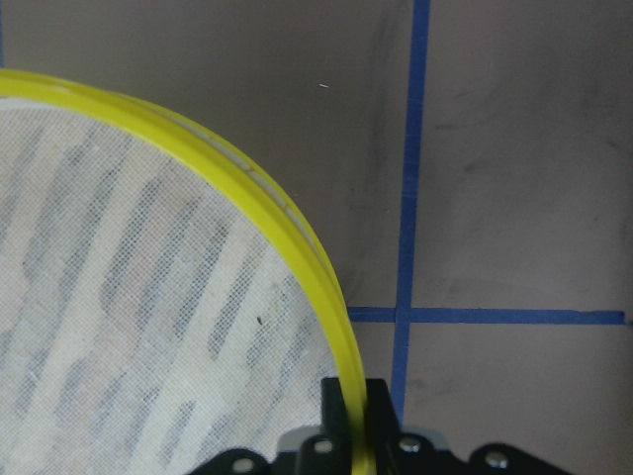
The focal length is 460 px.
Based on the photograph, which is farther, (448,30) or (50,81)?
(448,30)

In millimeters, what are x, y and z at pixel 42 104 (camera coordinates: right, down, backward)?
(-85, -42, -142)

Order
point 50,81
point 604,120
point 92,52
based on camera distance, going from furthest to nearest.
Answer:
1. point 604,120
2. point 92,52
3. point 50,81

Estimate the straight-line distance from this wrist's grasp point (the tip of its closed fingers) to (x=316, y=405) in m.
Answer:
0.013

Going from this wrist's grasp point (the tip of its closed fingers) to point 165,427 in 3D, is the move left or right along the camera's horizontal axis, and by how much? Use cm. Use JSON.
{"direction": "left", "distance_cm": 6.9}

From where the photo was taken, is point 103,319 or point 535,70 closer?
point 103,319

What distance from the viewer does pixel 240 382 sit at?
16.7 centimetres

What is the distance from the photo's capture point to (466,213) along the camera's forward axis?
28.5 cm

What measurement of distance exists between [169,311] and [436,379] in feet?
0.659

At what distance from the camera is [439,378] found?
30.2 cm

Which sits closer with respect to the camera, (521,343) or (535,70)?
(535,70)

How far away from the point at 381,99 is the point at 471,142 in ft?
0.200

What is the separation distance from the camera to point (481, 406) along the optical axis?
1.007ft

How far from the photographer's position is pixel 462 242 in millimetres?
288

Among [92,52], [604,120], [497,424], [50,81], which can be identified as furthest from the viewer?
[497,424]

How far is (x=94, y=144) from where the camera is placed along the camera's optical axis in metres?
0.149

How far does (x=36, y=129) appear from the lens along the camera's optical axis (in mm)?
146

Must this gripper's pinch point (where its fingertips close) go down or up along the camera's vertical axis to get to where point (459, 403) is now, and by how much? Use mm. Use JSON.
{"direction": "down", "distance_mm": 52}

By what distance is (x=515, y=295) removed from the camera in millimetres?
296

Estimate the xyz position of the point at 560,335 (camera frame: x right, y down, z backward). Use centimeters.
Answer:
(16.0, 6.4, -30.3)

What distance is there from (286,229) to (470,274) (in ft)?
0.653

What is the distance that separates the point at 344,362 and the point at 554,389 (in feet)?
0.792

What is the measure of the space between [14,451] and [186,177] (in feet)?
0.417

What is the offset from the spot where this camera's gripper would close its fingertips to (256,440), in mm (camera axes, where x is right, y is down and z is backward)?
(-35, 17, -9)

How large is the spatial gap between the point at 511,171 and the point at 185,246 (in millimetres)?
211

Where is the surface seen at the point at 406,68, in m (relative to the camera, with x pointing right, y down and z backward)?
(0.052, -0.100, -0.269)

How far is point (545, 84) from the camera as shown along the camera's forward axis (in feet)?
0.906
